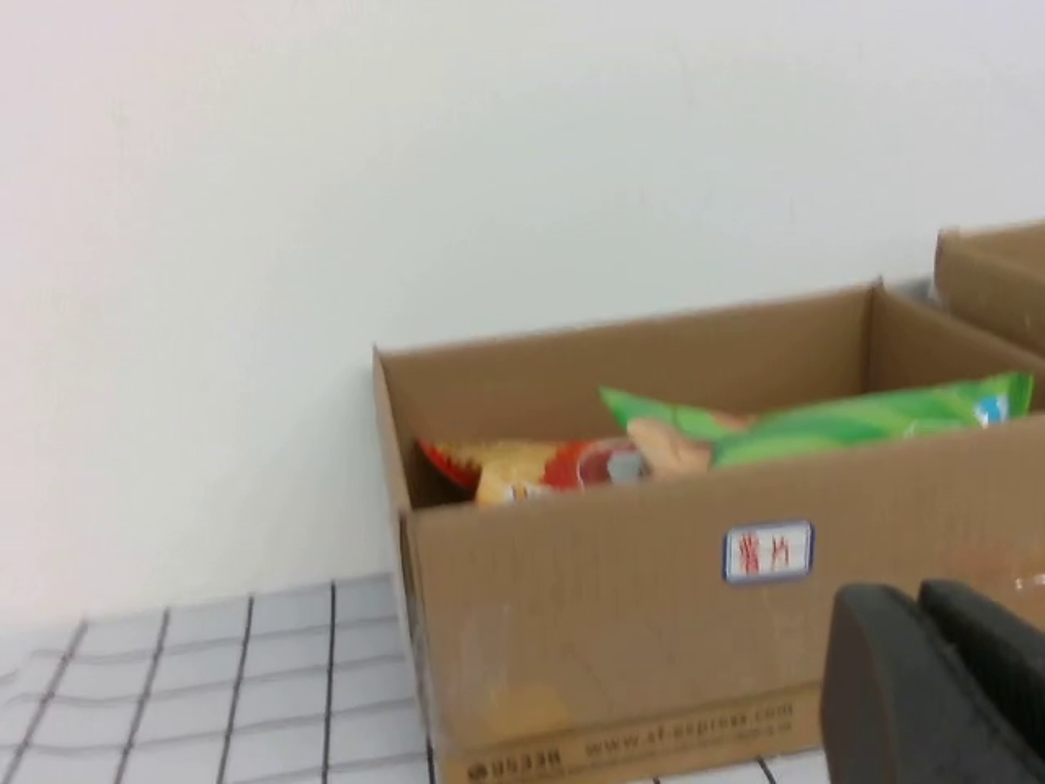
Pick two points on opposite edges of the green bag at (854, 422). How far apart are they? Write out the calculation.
Real span ≈ 18.4 cm
Opposite edges: (629, 431), (1022, 416)
Span in the image = √((1022 − 629)² + (431 − 416)²) = 393 px
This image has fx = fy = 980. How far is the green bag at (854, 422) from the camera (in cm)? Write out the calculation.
Distance = focal length × real span ÷ span in the image = 980 × 18.4 ÷ 393 = 45.9 cm
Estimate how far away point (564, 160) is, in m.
0.549
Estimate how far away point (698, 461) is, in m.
0.425
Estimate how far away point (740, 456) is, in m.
0.425
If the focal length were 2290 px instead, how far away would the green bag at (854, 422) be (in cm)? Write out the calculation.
Distance = focal length × real span ÷ span in the image = 2290 × 18.4 ÷ 393 = 107.2 cm
